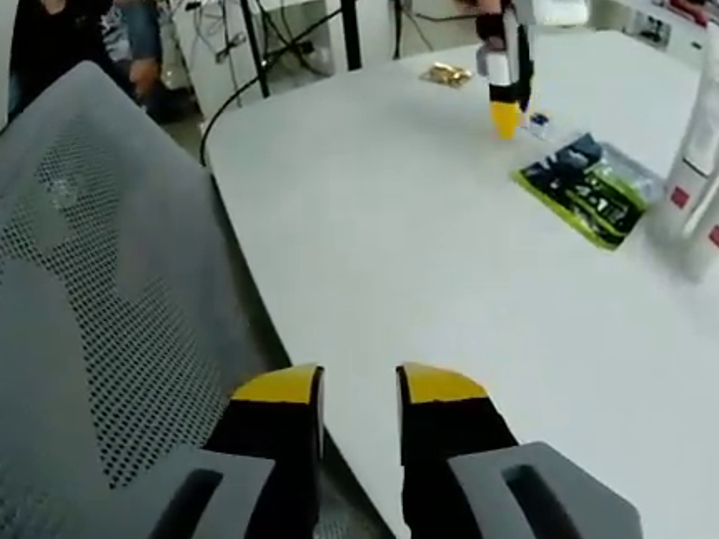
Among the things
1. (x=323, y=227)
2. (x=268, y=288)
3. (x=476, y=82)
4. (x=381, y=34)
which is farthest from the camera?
(x=381, y=34)

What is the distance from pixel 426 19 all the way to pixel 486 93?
3.367m

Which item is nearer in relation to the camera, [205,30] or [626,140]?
[626,140]

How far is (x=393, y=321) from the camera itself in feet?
0.729

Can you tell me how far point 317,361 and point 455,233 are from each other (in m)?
0.139

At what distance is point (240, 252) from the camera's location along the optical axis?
0.946 ft

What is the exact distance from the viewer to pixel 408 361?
0.205 meters

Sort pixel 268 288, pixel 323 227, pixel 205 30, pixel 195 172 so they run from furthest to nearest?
pixel 205 30, pixel 195 172, pixel 323 227, pixel 268 288

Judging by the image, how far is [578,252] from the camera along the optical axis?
9.45 inches

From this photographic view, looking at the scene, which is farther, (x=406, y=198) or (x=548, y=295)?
(x=406, y=198)

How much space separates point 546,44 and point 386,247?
0.639 metres

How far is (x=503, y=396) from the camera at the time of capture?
185mm

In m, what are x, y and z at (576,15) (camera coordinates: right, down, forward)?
(0.168, -0.183, 0.176)

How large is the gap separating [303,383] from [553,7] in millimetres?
286

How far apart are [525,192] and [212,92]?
1752mm

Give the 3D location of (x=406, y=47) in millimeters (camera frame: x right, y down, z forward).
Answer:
(377, -1711, 2329)

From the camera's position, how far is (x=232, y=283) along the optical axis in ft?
0.831

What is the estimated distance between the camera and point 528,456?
0.207 ft

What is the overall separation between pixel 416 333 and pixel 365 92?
0.333 meters

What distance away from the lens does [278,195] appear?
301 millimetres

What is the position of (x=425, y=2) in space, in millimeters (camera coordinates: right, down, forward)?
(674, -2632, 2731)

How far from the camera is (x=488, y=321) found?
0.216 m

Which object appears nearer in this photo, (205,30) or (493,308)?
(493,308)
